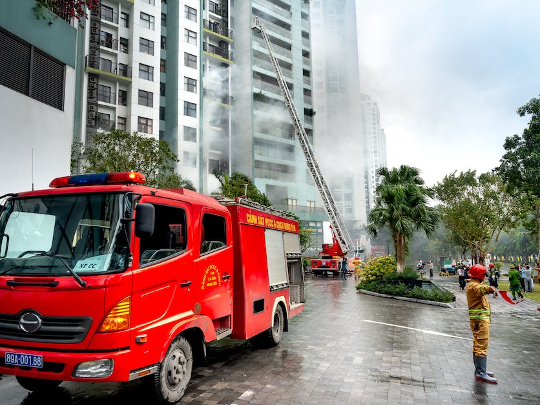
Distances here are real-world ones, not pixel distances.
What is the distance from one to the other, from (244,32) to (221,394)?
163ft

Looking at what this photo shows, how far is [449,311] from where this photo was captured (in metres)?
12.9

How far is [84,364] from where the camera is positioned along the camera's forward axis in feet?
12.0

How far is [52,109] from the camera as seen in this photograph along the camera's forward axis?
10.2 meters

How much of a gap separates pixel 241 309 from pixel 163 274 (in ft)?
7.25

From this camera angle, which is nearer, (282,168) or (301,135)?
(301,135)

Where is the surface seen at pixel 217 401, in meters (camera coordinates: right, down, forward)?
(-0.68, 2.56, 4.72)

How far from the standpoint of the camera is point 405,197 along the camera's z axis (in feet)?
62.3

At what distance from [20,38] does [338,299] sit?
14.1 metres

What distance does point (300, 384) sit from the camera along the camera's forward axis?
542cm

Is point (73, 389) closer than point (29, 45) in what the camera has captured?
Yes

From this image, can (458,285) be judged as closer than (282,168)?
Yes

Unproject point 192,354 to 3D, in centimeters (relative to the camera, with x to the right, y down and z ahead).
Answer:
(-107, 211, 509)

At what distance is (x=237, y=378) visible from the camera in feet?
18.4

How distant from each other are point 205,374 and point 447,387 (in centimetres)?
366

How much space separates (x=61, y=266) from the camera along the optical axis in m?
3.84

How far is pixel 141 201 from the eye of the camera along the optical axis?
424 cm

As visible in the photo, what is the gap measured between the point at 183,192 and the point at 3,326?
8.36 ft

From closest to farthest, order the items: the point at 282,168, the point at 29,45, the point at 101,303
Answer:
1. the point at 101,303
2. the point at 29,45
3. the point at 282,168

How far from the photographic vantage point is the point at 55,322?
147 inches

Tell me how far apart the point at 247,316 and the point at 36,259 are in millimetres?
3433

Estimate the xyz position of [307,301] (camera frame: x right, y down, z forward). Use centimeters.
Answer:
(155, 409, 1508)

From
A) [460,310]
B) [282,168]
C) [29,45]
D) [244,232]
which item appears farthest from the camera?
[282,168]
